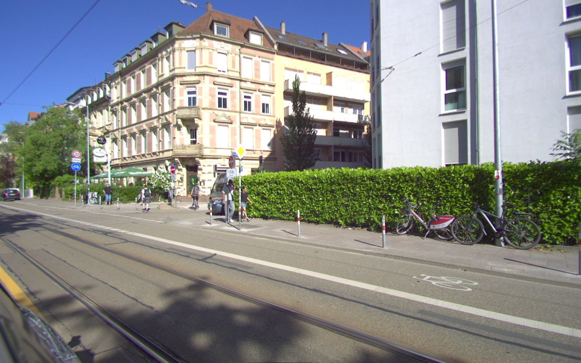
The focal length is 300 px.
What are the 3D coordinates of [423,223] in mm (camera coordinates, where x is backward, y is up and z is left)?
(-8433, -1163, -3838)

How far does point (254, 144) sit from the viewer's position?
102ft

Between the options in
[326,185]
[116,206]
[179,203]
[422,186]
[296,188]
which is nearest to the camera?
[422,186]

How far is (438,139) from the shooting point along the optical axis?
13.8 m

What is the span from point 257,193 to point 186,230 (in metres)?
3.30

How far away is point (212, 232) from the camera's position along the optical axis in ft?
35.9

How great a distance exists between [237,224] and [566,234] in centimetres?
987

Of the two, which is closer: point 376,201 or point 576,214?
point 576,214

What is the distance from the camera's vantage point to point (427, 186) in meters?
8.71

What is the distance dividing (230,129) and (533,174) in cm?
2586

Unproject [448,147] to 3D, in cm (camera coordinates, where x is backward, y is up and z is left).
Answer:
(-1375, 144, -738)

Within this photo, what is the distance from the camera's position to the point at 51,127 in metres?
35.5

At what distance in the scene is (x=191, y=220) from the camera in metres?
15.2

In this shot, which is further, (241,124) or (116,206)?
(241,124)

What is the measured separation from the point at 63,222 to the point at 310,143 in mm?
19309

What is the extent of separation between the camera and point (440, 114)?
13769 millimetres

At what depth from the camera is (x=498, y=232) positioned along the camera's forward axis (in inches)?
289

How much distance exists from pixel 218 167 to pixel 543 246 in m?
25.8

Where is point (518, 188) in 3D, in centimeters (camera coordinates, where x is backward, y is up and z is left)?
(-742, -18, -572)

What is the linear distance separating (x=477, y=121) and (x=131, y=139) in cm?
3530

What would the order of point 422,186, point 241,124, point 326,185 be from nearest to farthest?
point 422,186 < point 326,185 < point 241,124

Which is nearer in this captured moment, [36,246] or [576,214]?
[576,214]

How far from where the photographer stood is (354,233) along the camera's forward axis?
31.4ft
